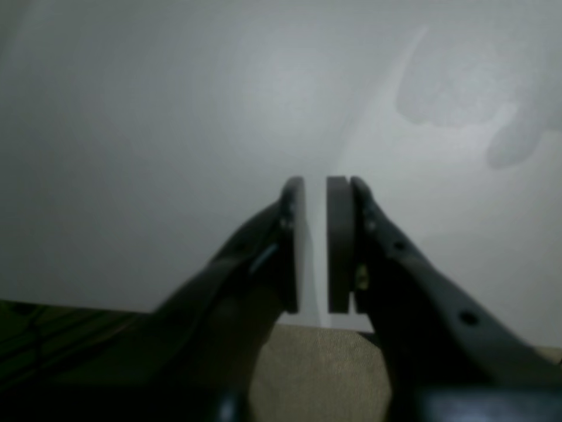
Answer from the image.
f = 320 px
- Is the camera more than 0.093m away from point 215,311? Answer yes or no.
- no
